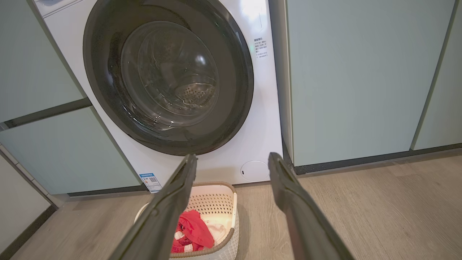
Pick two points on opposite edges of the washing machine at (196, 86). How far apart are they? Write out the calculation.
Real size ≈ 59.4 cm
Endpoints: (87, 96), (276, 79)
Apparent size = √((276 - 87)² + (96 - 79)²) = 190 px
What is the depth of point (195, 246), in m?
0.471
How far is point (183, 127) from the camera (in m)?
0.582
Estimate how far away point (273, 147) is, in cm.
61.3
